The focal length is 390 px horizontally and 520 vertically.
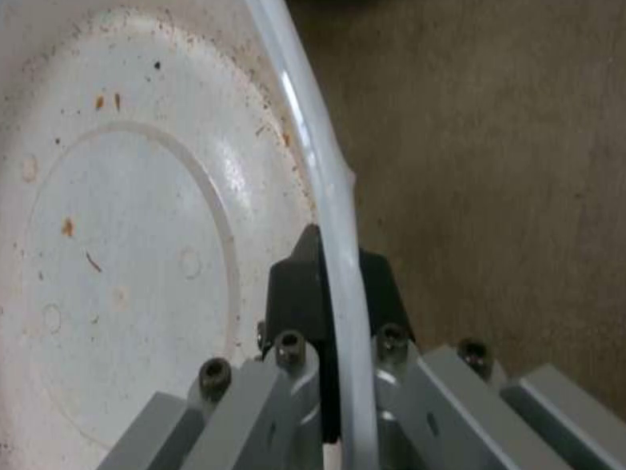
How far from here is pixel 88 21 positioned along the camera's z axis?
16.7 centimetres

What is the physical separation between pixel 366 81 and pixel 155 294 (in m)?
0.595

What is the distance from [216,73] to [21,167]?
0.340ft

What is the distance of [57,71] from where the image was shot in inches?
6.82

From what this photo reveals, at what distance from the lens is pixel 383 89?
27.13 inches

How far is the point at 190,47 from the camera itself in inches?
6.45

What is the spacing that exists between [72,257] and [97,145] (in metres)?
0.041

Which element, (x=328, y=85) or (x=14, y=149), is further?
(x=328, y=85)

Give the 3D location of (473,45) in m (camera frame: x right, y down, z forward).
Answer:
(0.263, -0.232, 0.641)

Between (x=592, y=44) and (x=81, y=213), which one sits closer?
(x=81, y=213)

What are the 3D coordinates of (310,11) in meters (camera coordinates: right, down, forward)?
(-0.003, -0.305, 0.699)

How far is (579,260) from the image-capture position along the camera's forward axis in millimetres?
619

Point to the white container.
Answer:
[67,209]

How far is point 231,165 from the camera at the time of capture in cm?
16.5

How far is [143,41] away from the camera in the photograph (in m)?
0.167

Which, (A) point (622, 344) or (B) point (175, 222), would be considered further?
(A) point (622, 344)

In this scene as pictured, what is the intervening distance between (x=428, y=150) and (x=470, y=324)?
0.235 meters

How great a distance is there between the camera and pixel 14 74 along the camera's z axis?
17.0 cm
